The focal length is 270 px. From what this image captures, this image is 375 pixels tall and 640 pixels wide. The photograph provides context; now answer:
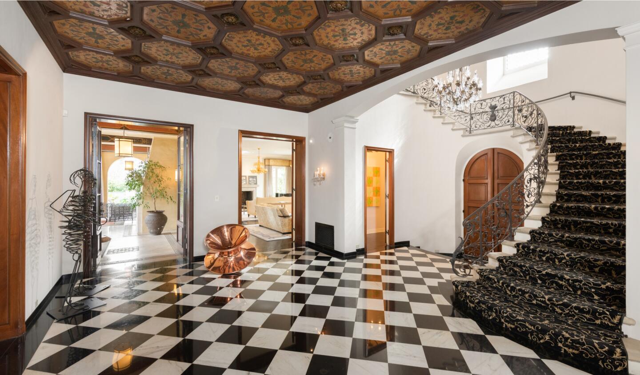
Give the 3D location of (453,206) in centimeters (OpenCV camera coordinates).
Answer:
(342, 49, 694)

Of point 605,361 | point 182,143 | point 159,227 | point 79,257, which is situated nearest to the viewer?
point 605,361

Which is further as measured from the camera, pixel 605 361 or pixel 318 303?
pixel 318 303

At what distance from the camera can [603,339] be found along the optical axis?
2.10m

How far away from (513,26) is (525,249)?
101 inches

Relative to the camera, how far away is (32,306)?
284 centimetres

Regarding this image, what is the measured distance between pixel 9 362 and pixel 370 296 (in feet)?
11.2

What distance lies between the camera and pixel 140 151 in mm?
10547

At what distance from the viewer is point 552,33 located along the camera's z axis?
264 cm

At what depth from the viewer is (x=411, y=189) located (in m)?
6.84

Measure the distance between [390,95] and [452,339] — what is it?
367cm

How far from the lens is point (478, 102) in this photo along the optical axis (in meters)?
7.10

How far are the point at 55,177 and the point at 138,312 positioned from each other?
7.44 feet

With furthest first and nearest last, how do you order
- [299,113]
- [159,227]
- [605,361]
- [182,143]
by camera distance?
[159,227]
[299,113]
[182,143]
[605,361]

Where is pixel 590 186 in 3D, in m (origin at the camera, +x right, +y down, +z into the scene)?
(3.98, -0.01, 3.98)

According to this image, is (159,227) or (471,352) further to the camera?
(159,227)

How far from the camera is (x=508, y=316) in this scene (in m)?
2.56

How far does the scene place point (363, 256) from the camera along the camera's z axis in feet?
18.4

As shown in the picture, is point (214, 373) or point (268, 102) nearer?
point (214, 373)

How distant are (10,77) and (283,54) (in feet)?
9.18

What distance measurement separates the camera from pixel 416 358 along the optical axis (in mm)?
2236

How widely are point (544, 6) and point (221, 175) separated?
520cm

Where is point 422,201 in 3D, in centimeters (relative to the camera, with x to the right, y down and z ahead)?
(264, 35, 696)
